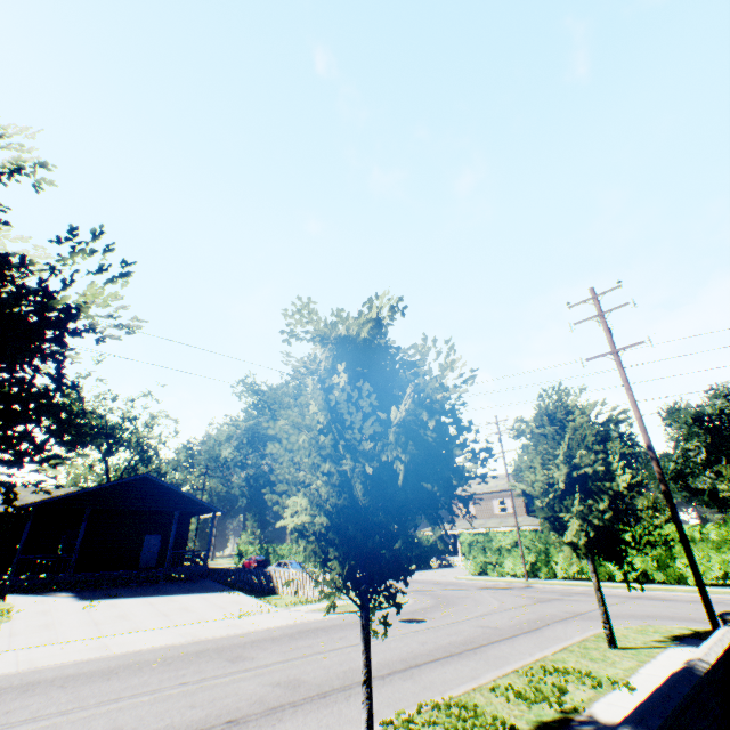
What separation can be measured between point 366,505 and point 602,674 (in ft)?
23.5

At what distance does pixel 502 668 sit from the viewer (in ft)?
28.3

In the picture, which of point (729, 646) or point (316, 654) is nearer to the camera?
point (729, 646)

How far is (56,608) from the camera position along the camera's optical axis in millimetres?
16266

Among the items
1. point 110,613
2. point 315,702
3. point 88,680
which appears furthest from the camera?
point 110,613

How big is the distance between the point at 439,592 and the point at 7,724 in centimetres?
1977

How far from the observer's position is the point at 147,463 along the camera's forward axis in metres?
56.3

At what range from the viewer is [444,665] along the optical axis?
896 centimetres

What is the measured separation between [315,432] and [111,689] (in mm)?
7966

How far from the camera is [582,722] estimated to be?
579 centimetres

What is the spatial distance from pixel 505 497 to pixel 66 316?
46.3 m

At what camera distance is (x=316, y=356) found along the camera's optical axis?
6895 millimetres

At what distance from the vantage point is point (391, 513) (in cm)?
539

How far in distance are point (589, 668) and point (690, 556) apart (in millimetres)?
5665

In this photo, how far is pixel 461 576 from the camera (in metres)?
29.7

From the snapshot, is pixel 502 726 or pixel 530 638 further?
pixel 530 638

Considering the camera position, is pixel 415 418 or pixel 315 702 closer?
pixel 415 418

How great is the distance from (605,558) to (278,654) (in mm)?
9719

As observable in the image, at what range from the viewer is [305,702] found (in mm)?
7105

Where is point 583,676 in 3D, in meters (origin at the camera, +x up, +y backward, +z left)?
(-6.53, -7.64, -4.57)

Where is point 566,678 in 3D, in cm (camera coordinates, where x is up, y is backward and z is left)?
(-653, -761, -420)

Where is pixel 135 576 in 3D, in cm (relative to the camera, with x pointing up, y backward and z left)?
(-1252, -2159, 1360)

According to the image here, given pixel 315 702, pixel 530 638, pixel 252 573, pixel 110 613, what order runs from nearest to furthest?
1. pixel 315 702
2. pixel 530 638
3. pixel 110 613
4. pixel 252 573
